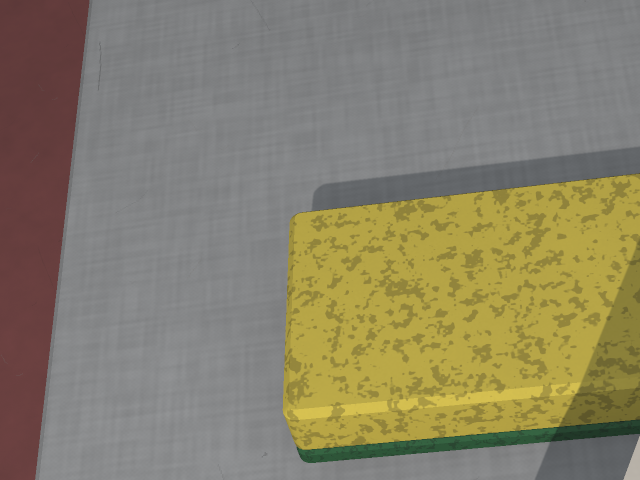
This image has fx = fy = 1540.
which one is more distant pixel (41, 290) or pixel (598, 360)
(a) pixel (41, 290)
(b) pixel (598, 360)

a

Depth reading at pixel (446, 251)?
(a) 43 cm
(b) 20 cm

a

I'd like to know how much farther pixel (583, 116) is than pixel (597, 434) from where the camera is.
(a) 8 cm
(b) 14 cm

a

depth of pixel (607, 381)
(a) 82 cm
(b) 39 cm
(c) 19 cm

b

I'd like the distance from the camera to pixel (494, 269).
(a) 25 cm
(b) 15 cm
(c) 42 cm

c

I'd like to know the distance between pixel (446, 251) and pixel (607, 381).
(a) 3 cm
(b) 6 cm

b

